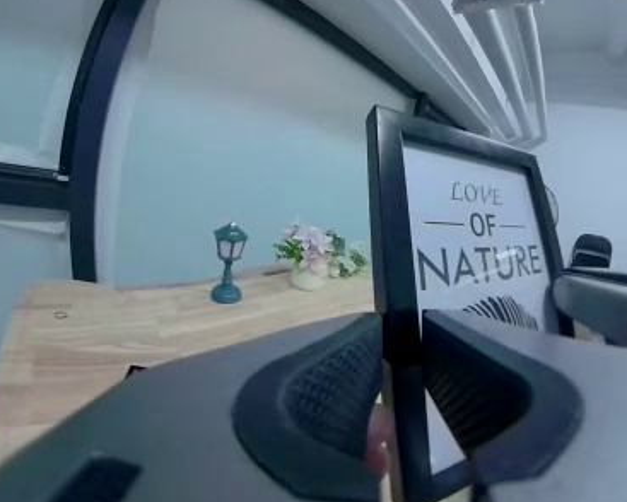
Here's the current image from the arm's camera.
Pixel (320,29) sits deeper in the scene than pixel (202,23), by 20 centimeters.
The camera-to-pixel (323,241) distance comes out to 72 centimeters.
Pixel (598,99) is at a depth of 137 centimeters.
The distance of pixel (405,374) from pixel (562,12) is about 353 centimeters.
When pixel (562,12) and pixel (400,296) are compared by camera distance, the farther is pixel (562,12).
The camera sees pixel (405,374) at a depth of 11 centimeters.
